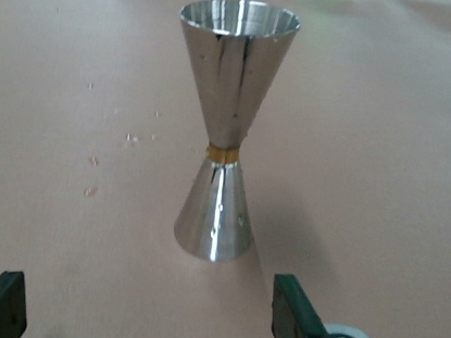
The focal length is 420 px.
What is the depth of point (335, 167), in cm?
27.7
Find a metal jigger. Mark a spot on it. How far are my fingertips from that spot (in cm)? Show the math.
Where the fingertips would meet: at (151, 281), depth ≈ 16.4 cm
Metal jigger: at (237, 40), depth ≈ 14.7 cm
Ahead = object depth - fingertip depth = 14.7 - 16.4 = -1.7 cm
Right of the fingertips ≈ 3.1 cm
Down from the fingertips ≈ -9.0 cm
Distance = √(ahead² + right² + down²) = √((-1.7)² + 3.1² + (-9.0)²) = 9.7 cm
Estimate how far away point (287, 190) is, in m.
0.254
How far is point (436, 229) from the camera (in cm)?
23.1
